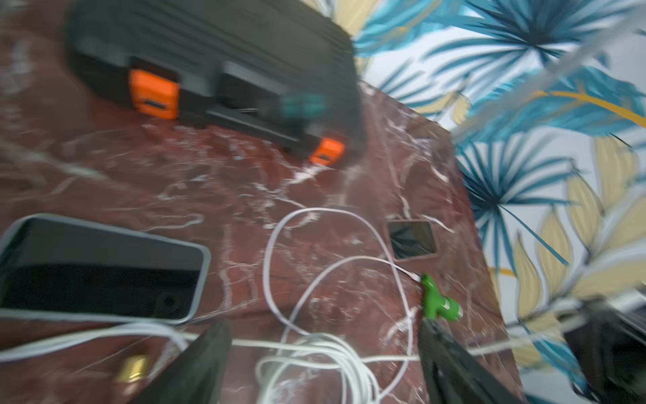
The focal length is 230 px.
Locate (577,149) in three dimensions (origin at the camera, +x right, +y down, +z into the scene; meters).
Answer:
(0.618, -0.117, 0.547)

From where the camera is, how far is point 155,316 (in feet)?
0.72

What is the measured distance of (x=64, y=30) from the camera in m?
0.20

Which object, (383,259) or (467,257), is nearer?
(383,259)

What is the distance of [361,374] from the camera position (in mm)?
244

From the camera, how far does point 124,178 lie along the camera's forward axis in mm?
247

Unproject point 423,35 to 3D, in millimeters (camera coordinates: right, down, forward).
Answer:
(231, -355, 518)

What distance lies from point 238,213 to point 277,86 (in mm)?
169

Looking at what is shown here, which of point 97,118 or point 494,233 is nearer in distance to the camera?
point 97,118

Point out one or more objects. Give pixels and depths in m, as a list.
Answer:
- phone (101, 269): 0.212 m

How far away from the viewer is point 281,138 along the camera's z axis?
1.069 ft

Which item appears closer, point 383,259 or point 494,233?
point 383,259

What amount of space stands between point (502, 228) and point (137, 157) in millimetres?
842

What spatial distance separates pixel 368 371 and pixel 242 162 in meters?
0.31

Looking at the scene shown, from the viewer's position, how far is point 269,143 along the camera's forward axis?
1.192 feet

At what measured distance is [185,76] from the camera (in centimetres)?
24.3

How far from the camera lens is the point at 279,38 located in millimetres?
341

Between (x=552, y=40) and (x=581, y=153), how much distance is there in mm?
265
